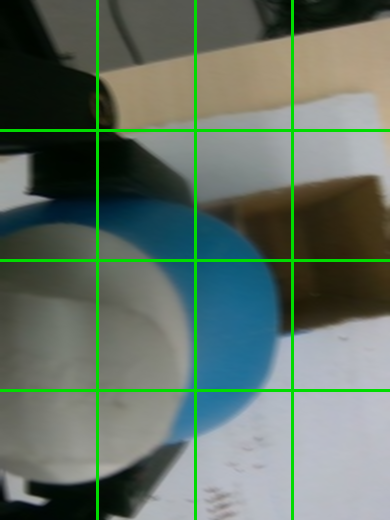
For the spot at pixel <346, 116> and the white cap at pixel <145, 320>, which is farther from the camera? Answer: the spot at pixel <346, 116>
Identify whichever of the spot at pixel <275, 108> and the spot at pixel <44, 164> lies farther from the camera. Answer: the spot at pixel <275, 108>
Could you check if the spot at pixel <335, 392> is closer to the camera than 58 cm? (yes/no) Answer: yes
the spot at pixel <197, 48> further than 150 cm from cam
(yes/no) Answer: no
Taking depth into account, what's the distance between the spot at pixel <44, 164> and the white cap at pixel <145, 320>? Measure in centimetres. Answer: 4.4 cm
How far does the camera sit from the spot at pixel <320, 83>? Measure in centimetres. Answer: 41.6 cm
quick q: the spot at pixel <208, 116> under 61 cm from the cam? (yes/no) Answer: yes
